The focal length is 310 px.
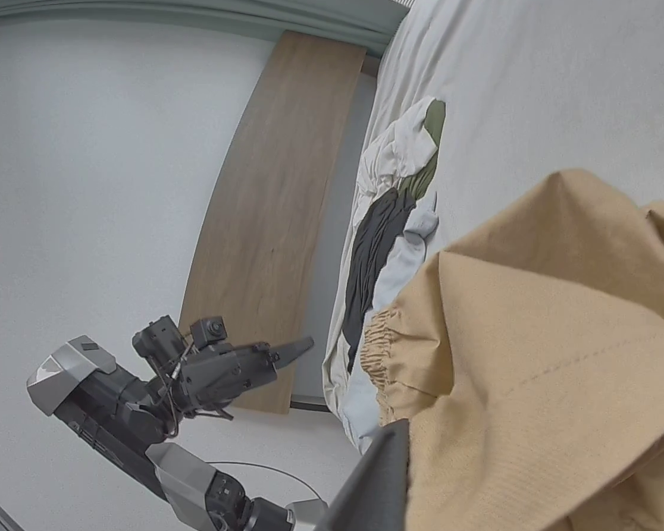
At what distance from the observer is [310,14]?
1.088 meters

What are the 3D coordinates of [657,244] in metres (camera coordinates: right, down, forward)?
(0.125, -0.009, 0.077)

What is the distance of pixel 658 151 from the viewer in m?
0.108

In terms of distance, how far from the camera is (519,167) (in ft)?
0.804

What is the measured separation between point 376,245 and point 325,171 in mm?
650

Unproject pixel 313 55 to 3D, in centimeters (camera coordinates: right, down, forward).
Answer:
(-11.9, -90.4, 120.3)

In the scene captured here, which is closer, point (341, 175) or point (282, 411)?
point (282, 411)

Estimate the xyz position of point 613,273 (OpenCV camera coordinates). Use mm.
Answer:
(119, 4, 97)

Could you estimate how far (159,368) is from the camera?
34.7 centimetres

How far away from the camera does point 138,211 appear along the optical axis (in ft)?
3.475

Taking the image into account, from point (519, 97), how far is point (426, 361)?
280 mm

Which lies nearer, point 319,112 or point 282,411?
point 282,411

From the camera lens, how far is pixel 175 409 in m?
0.358

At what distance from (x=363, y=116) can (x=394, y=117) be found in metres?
0.533

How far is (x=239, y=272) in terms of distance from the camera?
3.347ft

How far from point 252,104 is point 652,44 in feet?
4.095

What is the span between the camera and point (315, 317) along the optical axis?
103.2 cm

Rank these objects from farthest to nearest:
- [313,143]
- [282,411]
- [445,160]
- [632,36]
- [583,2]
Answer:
[313,143] → [282,411] → [445,160] → [583,2] → [632,36]

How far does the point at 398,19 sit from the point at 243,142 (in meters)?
0.800

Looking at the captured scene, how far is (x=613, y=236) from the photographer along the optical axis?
0.094 metres

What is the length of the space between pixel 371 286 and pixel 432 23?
2.182 feet

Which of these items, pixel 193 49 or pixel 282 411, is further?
pixel 193 49

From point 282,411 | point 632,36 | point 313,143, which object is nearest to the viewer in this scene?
point 632,36
